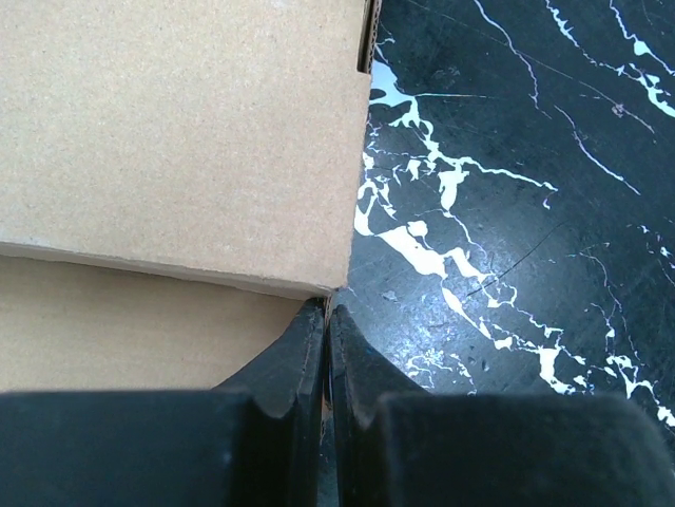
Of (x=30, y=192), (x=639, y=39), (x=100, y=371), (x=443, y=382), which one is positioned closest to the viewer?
(x=30, y=192)

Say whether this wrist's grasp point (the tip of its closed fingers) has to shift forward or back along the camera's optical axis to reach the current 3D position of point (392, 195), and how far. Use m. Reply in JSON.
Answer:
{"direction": "forward", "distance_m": 0.041}

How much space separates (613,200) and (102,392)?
219mm

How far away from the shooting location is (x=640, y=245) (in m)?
0.20

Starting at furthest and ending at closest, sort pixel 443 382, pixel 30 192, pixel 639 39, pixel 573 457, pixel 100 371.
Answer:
pixel 639 39 > pixel 443 382 > pixel 100 371 > pixel 30 192 > pixel 573 457

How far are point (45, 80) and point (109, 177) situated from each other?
30 millimetres

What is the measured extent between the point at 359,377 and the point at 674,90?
8.57 inches

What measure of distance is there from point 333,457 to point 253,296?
0.234ft

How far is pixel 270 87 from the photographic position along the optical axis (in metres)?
0.13

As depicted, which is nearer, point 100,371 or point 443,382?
point 100,371

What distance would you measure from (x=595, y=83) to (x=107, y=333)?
23.0 centimetres

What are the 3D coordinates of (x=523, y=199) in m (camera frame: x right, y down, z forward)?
(0.080, -0.023, 0.196)

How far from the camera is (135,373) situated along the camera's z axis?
6.46 inches

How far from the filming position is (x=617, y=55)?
0.21 metres

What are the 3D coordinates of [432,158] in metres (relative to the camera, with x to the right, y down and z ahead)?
(0.040, -0.040, 0.193)

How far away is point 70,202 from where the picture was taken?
0.12m

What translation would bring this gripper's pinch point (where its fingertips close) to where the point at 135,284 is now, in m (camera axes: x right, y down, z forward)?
(-0.072, -0.008, 0.019)

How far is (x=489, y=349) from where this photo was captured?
0.19m

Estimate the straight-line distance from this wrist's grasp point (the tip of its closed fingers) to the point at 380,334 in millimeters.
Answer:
43

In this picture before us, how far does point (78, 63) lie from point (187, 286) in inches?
3.19

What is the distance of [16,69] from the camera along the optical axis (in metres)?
0.12

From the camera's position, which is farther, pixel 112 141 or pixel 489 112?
pixel 489 112

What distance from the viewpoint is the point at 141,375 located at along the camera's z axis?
164mm

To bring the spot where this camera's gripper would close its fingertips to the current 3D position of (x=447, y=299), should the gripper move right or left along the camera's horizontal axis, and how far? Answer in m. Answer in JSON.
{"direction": "right", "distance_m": 0.049}

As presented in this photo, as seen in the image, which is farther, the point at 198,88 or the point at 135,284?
the point at 135,284

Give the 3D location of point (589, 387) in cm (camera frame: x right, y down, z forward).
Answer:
(10.6, 5.6, 19.1)

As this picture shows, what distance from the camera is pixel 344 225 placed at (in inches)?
4.78
